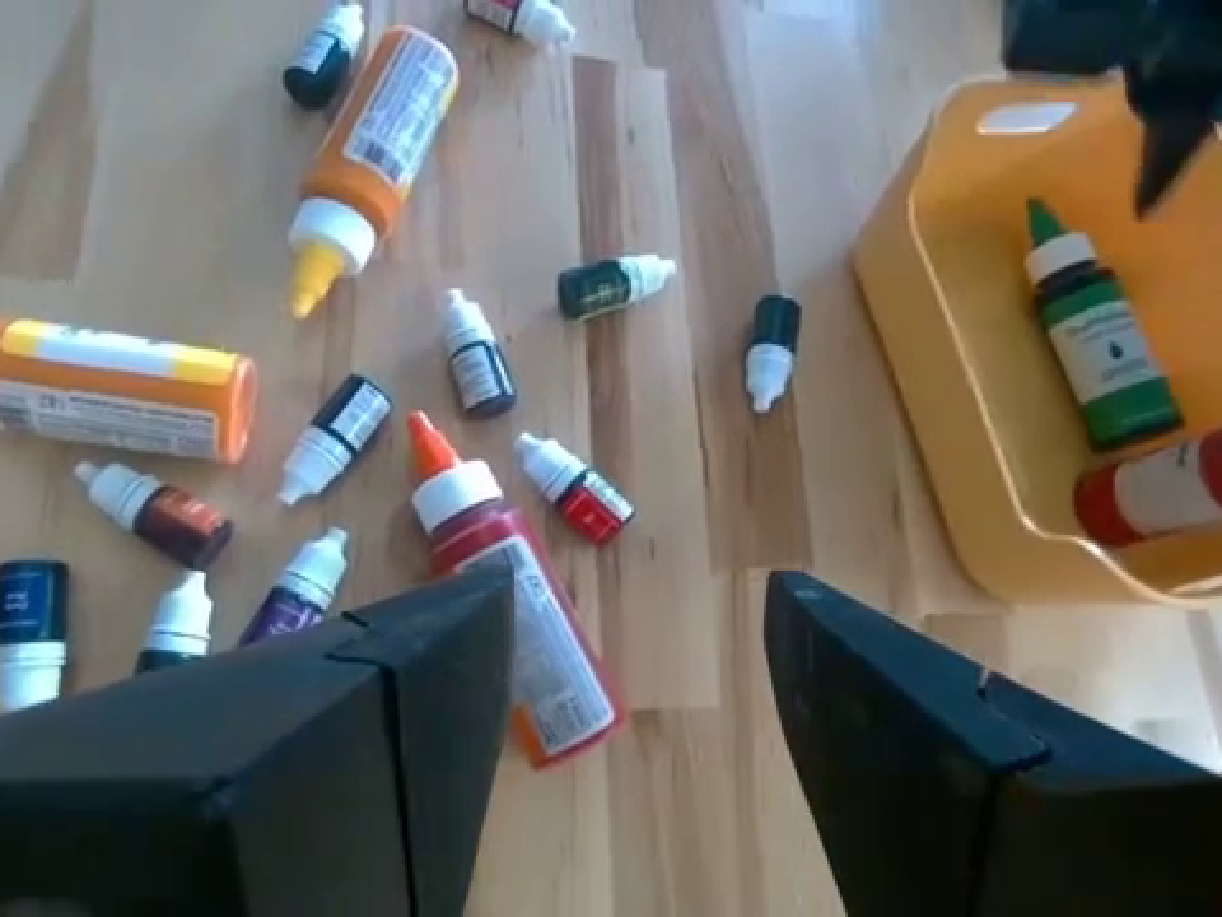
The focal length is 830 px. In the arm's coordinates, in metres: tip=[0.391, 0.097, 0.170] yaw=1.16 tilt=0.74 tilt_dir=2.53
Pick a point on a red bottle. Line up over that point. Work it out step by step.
Red bottle: at (1218, 477)
Going straight down, the gripper lands at: (502, 708)
Error right in the image ≈ 0.257 m
Error up in the image ≈ 0.083 m
Image right, in the arm's axes = (cos(yaw), sin(yaw)) = (cos(1.16), sin(1.16)) = (0.399, 0.917)
Image up, in the arm's axes = (-sin(yaw), cos(yaw)) = (-0.917, 0.399)
Move = error right · image right + error up · image up = 0.257 · (0.399, 0.917) + 0.083 · (-0.917, 0.399) = (0.026, 0.269) m
Target = tip + move = (0.391, 0.097) + (0.026, 0.269) = (0.417, 0.366) m
Distance to move = √(0.026² + 0.269²) = 0.270 m
Lined up before the move (within 0.02 m)? 0.270 ≥ 0.02, so no
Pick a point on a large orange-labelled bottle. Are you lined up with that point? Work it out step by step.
Large orange-labelled bottle: at (64, 385)
Going straight down, the gripper lands at: (502, 708)
Error right in the image ≈ -0.137 m
Error up in the image ≈ 0.084 m
Image right, in the arm's axes = (cos(yaw), sin(yaw)) = (cos(1.16), sin(1.16)) = (0.399, 0.917)
Image up, in the arm's axes = (-sin(yaw), cos(yaw)) = (-0.917, 0.399)
Move = error right · image right + error up · image up = -0.137 · (0.399, 0.917) + 0.084 · (-0.917, 0.399) = (-0.132, -0.092) m
Target = tip + move = (0.391, 0.097) + (-0.132, -0.092) = (0.259, 0.005) m
Distance to move = √((-0.132)² + (-0.092)²) = 0.161 m
Lined up (within 0.02 m)? 0.161 ≥ 0.02, so no
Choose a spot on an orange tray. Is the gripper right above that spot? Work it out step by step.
Orange tray: at (940, 383)
Going straight down, the gripper lands at: (502, 708)
Error right in the image ≈ 0.167 m
Error up in the image ≈ 0.125 m
Image right, in the arm's axes = (cos(yaw), sin(yaw)) = (cos(1.16), sin(1.16)) = (0.399, 0.917)
Image up, in the arm's axes = (-sin(yaw), cos(yaw)) = (-0.917, 0.399)
Move = error right · image right + error up · image up = 0.167 · (0.399, 0.917) + 0.125 · (-0.917, 0.399) = (-0.048, 0.203) m
Target = tip + move = (0.391, 0.097) + (-0.048, 0.203) = (0.343, 0.300) m
Distance to move = √((-0.048)² + 0.203²) = 0.209 m
Lined up (within 0.02 m)? 0.209 ≥ 0.02, so no
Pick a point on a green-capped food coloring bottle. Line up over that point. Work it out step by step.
Green-capped food coloring bottle: at (1090, 324)
Going straight down, the gripper lands at: (502, 708)
Error right in the image ≈ 0.252 m
Error up in the image ≈ 0.165 m
Image right, in the arm's axes = (cos(yaw), sin(yaw)) = (cos(1.16), sin(1.16)) = (0.399, 0.917)
Image up, in the arm's axes = (-sin(yaw), cos(yaw)) = (-0.917, 0.399)
Move = error right · image right + error up · image up = 0.252 · (0.399, 0.917) + 0.165 · (-0.917, 0.399) = (-0.051, 0.297) m
Target = tip + move = (0.391, 0.097) + (-0.051, 0.297) = (0.340, 0.394) m
Distance to move = √((-0.051)² + 0.297²) = 0.301 m
Lined up before the move (within 0.02 m)? 0.301 ≥ 0.02, so no
